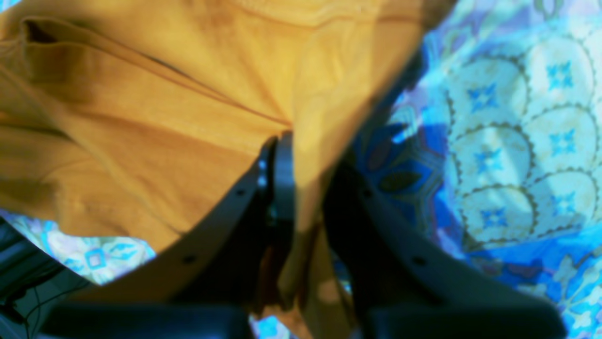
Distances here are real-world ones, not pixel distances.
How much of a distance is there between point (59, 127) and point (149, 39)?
7.1 centimetres

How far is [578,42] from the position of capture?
0.102 m

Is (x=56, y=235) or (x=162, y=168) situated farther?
(x=56, y=235)

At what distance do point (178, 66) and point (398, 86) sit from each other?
102 millimetres

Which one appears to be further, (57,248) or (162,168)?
(57,248)

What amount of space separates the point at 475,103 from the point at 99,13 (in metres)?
0.175

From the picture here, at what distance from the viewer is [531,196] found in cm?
12.0

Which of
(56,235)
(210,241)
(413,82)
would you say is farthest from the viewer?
(56,235)

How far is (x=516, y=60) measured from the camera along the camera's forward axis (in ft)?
0.345

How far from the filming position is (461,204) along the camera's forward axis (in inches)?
4.92

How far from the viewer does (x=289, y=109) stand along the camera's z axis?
0.117 meters

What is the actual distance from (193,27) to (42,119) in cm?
10.0

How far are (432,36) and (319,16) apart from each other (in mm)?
47

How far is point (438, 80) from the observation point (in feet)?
0.365

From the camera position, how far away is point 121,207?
0.150m

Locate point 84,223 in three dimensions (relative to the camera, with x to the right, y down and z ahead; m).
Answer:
(-0.130, 0.032, 0.153)

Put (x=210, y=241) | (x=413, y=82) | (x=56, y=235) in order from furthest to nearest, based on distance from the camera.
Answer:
1. (x=56, y=235)
2. (x=413, y=82)
3. (x=210, y=241)

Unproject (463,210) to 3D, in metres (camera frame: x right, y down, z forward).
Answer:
(0.080, 0.020, 0.126)

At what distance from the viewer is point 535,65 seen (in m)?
0.105

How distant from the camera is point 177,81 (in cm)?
12.6

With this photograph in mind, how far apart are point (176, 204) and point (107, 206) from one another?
1.91 inches

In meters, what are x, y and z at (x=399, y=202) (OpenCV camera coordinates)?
(0.049, 0.016, 0.129)

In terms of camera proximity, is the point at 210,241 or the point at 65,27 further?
the point at 65,27
